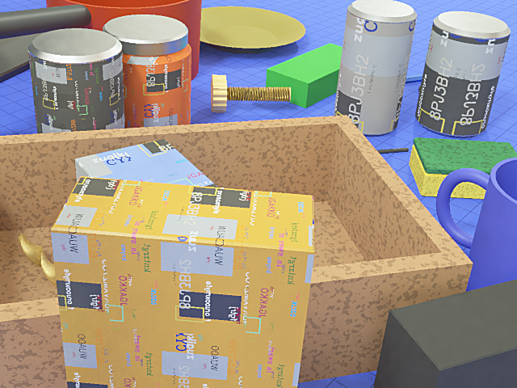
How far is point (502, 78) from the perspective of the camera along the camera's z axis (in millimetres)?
873

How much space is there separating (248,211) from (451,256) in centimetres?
19.2

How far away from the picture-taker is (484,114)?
710 millimetres

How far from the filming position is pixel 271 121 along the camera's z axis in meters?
0.551

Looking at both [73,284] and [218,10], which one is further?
[218,10]

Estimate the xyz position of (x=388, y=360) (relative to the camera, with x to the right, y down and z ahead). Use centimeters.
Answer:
(7.2, 9.1, 39.0)

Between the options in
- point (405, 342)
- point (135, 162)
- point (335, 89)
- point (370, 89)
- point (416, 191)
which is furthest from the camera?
point (335, 89)

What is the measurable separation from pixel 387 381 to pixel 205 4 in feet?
2.562

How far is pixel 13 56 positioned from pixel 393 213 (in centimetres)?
52.3

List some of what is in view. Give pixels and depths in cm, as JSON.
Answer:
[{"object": "can", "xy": [77, 81], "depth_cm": 55.4}, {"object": "jar", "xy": [154, 69], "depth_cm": 61.8}]

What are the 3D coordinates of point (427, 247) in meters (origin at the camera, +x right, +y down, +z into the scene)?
(0.103, 0.033, 0.431)

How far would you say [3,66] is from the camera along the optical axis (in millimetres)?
779

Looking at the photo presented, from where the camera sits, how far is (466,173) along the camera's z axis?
50.0 centimetres

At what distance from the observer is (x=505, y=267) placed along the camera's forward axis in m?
0.462

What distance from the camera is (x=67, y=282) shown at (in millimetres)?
257

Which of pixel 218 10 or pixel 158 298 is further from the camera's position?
pixel 218 10

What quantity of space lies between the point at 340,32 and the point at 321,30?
0.026 metres

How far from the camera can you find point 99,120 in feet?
1.899
